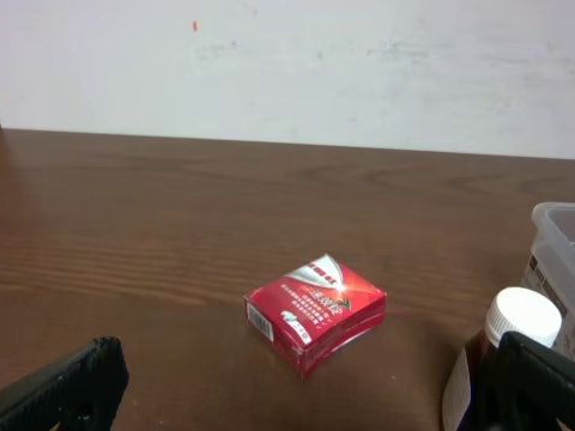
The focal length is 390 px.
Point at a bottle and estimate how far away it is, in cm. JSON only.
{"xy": [522, 311], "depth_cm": 18.3}
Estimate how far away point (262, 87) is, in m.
0.598
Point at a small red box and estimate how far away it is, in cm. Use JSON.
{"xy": [315, 309], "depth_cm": 28.0}
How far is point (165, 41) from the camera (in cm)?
57.5
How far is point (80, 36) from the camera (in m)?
0.584
